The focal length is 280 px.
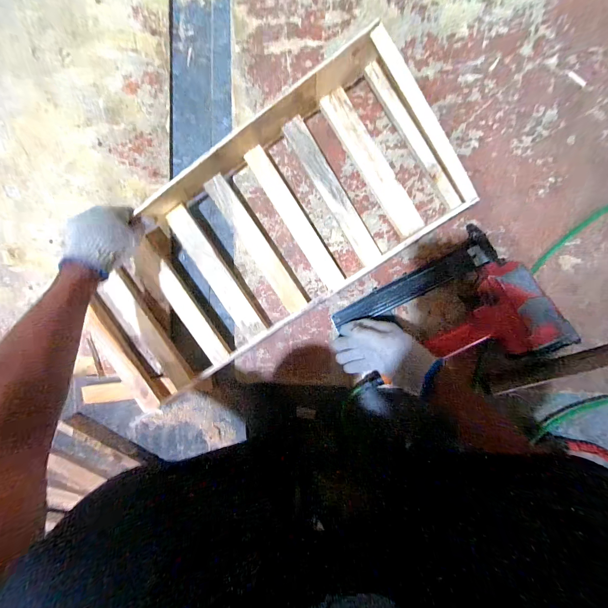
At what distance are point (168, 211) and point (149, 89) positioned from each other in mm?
245

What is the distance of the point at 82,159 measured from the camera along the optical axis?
53.6cm

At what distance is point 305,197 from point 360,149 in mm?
124

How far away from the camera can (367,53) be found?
0.427 m

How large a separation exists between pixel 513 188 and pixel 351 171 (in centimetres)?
28.8

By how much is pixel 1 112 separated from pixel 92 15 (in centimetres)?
25.8

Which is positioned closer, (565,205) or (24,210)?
(565,205)

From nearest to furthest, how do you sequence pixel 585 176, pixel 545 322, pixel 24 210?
pixel 545 322 → pixel 585 176 → pixel 24 210

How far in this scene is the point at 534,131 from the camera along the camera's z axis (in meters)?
0.485

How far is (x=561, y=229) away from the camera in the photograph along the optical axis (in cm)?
49.2

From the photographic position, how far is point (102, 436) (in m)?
0.582

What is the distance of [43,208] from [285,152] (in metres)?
0.489

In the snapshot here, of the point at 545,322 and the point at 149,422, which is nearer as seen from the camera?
the point at 545,322

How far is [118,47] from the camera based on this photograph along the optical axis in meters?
0.519

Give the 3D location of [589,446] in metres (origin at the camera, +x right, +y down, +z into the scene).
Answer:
(0.534, 0.266, 0.518)

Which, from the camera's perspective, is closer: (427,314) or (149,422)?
(427,314)

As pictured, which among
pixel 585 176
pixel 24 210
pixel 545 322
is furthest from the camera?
pixel 24 210

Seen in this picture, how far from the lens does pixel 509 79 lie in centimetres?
48.1

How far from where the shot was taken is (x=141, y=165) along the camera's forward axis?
536 mm

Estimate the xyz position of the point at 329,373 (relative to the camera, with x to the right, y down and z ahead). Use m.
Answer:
(0.049, 0.135, 0.540)

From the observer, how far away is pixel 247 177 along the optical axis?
0.521m

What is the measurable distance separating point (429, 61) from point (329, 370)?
58.6cm

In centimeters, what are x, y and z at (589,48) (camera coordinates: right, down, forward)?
(49.1, -43.8, 47.5)
